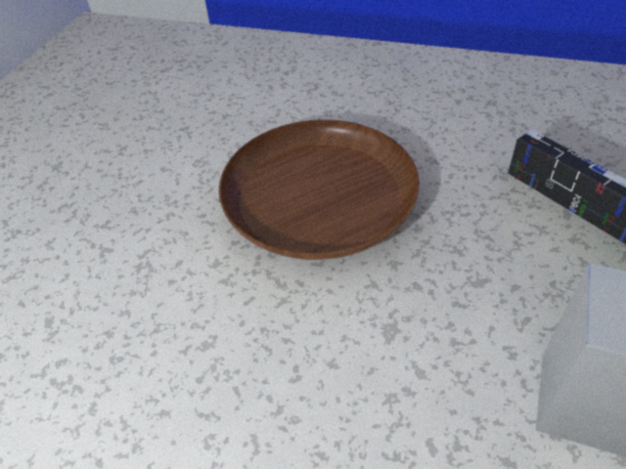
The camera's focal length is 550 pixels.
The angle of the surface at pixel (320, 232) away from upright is 90°.
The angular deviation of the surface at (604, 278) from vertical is 90°.
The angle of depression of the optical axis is 47°.
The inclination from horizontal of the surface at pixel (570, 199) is 90°.
